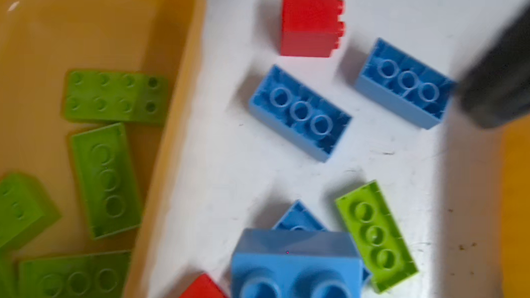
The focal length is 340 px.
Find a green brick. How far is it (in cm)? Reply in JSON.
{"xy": [365, 212], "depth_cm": 23.3}
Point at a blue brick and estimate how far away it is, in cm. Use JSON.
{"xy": [288, 105], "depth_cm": 22.8}
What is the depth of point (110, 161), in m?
0.22
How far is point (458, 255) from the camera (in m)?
0.24
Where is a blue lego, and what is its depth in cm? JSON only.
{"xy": [398, 82], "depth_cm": 23.5}
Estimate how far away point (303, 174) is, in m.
0.24
